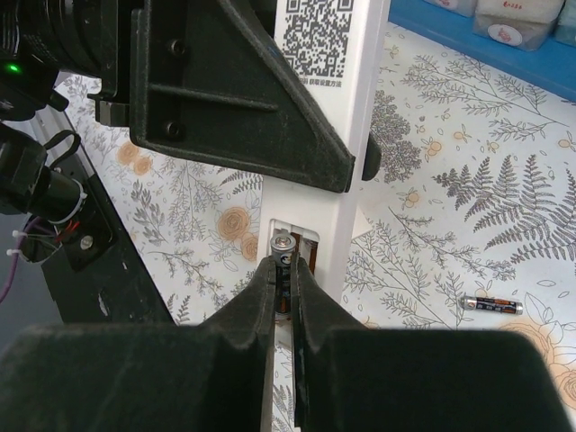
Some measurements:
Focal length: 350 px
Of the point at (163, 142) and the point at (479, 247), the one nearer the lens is the point at (163, 142).
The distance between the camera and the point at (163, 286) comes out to 40 centimeters.
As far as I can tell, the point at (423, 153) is 36 centimeters from the camera.
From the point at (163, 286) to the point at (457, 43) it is 42 centimeters.
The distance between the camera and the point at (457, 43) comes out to 38 centimeters.
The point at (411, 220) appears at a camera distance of 33 centimeters.
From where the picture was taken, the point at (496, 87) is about 36 centimeters away.
